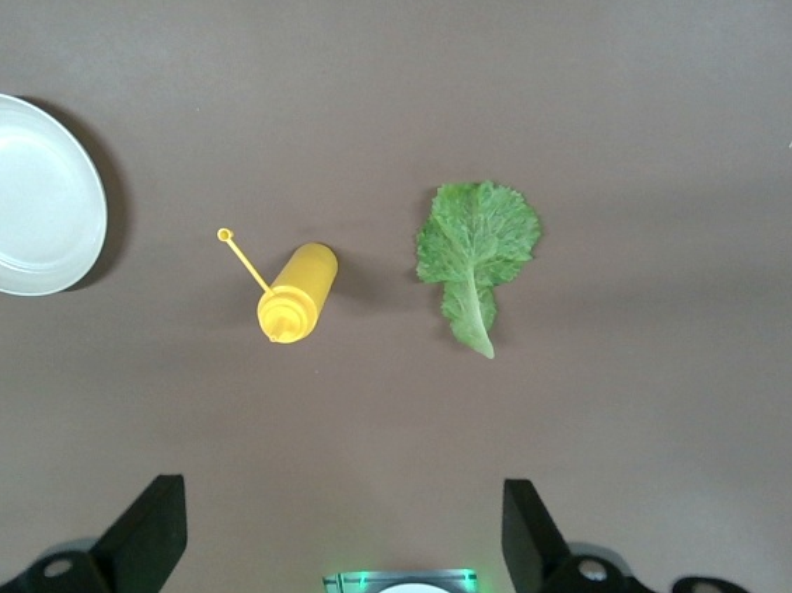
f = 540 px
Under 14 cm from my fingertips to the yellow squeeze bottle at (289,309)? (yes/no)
No
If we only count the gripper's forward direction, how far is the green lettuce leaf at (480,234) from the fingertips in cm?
36.5 cm
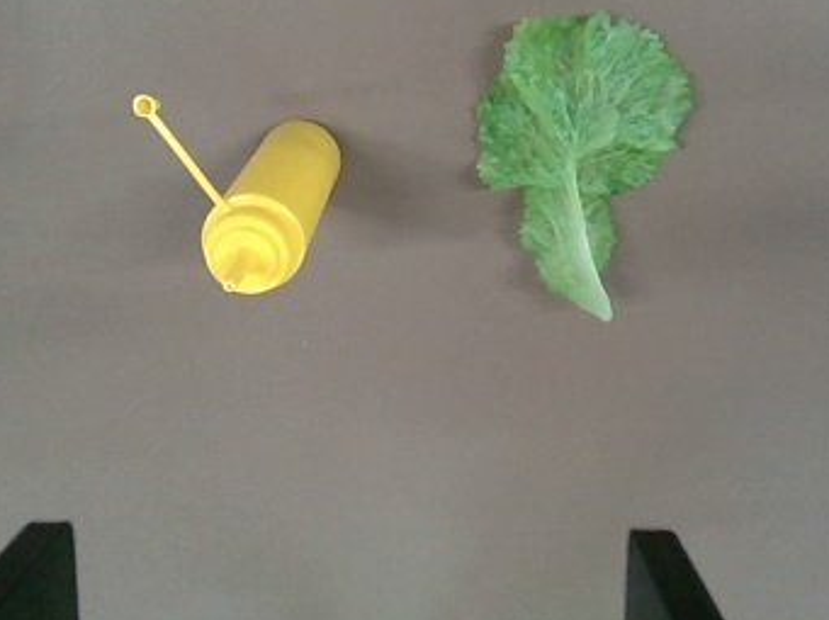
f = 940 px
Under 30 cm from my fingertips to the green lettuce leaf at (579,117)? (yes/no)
No
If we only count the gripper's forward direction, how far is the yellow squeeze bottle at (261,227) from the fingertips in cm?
25.4 cm
